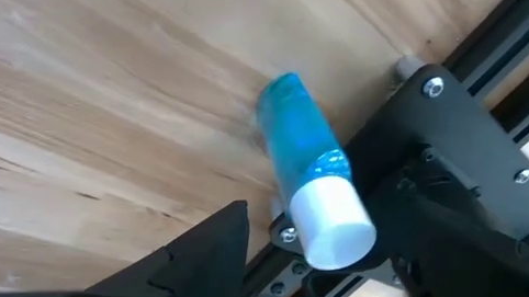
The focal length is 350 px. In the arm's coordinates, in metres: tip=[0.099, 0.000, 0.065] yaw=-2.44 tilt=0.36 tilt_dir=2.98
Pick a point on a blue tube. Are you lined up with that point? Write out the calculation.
Blue tube: at (306, 178)
Where the gripper would land: (325, 188)
Offset right in the picture ≈ -0.005 m
Offset up in the picture ≈ 0.003 m
Picture right, in the arm's axes = (cos(yaw), sin(yaw)) = (cos(-2.44), sin(-2.44)) = (-0.764, -0.645)
Picture up, in the arm's axes = (-sin(yaw), cos(yaw)) = (0.645, -0.764)
Move = offset right × picture right + offset up × picture up = -0.005 × (-0.764, -0.645) + 0.003 × (0.645, -0.764) = (0.006, 0.001) m
Goal = tip + move = (0.099, 0.000) + (0.006, 0.001) = (0.105, 0.001) m
Distance to move = √(0.006² + 0.001²) = 0.006 m
Lined up (within 0.02 m)? 0.006 < 0.02, so yes
